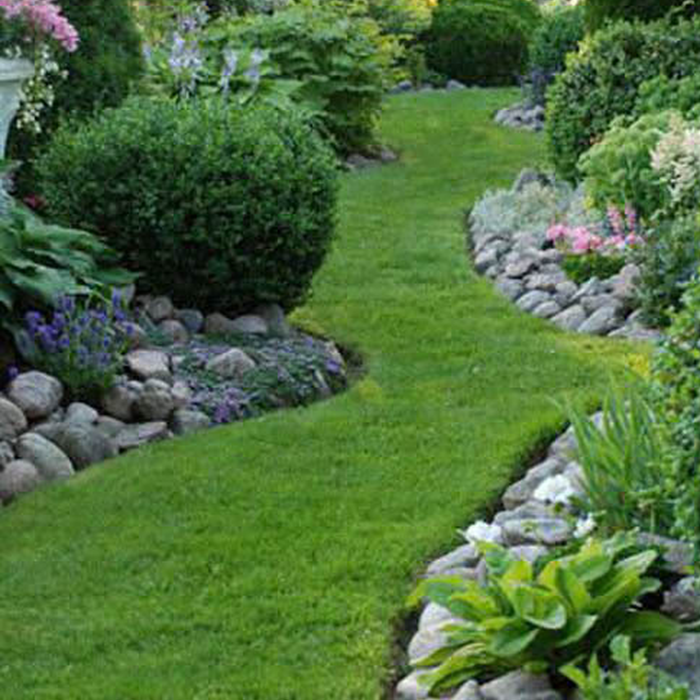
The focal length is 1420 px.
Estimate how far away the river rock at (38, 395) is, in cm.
534.4
